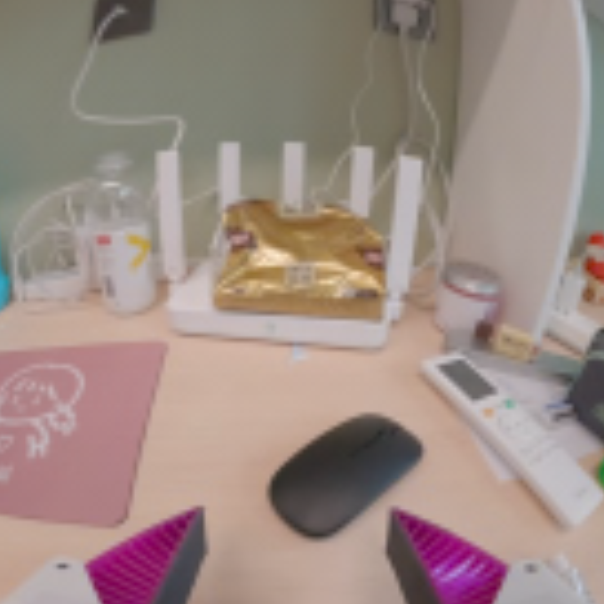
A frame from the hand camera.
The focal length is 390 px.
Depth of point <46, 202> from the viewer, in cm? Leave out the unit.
47.0
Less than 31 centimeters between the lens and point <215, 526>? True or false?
True
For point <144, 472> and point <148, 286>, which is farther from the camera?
point <148, 286>
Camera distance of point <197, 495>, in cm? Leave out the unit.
21.6
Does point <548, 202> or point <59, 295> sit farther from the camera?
point <59, 295>
